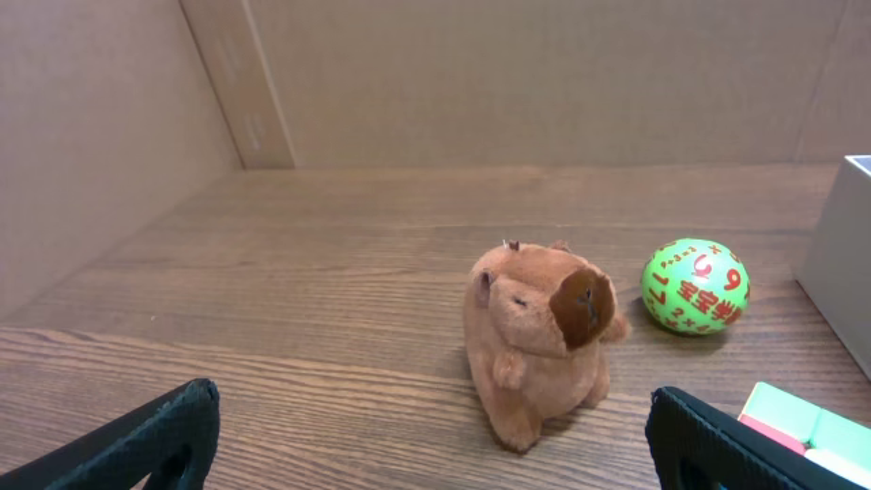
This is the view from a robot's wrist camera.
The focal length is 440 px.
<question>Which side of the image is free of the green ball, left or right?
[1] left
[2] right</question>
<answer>1</answer>
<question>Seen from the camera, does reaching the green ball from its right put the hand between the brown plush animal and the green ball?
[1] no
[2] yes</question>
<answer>1</answer>
